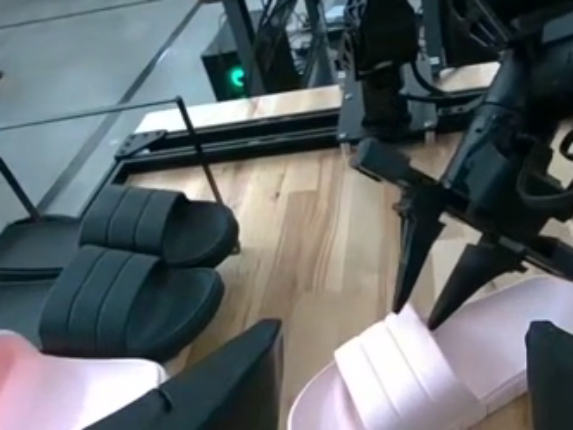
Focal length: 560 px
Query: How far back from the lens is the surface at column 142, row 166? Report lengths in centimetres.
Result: ~81.9 centimetres
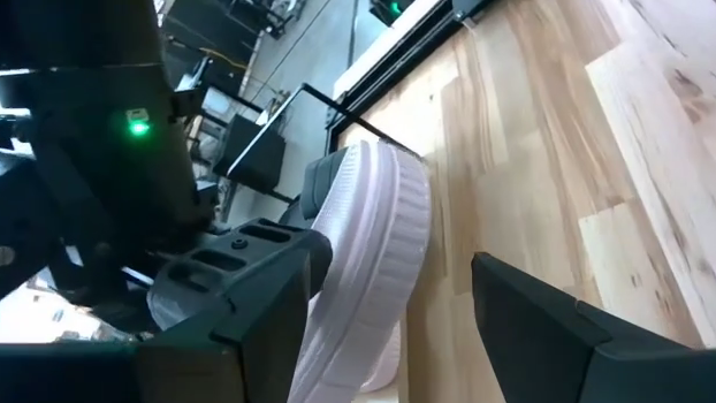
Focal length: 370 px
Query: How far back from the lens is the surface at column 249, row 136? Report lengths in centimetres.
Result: ~353.0 centimetres
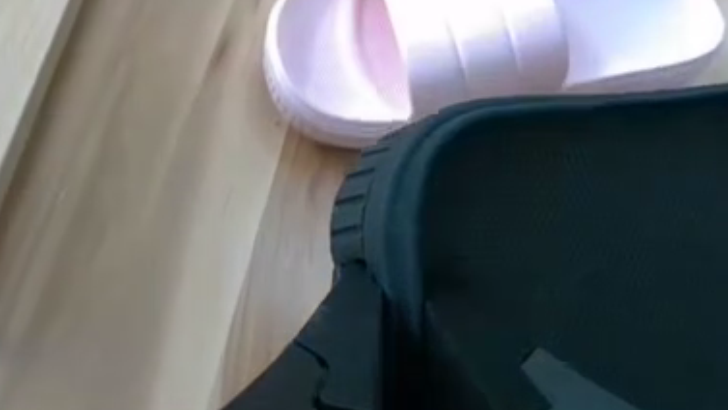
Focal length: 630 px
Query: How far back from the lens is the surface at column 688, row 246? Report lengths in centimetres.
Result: ~13.1 centimetres
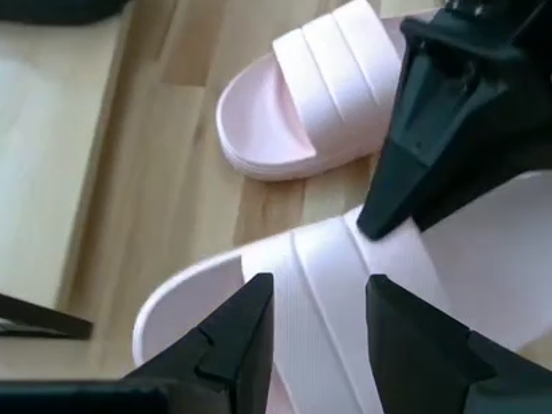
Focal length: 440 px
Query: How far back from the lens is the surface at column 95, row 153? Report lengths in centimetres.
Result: ~28.9 centimetres
